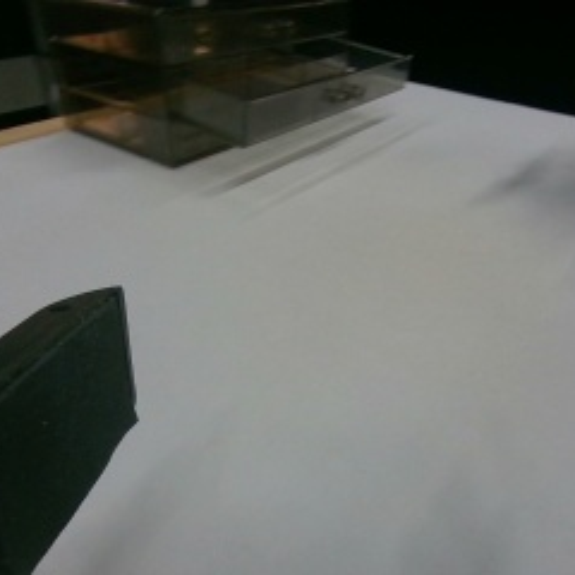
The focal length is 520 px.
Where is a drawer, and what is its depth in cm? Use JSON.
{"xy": [159, 34], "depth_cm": 33.5}
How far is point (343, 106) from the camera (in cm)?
41.8
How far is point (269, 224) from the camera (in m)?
0.326
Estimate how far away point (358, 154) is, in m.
0.437
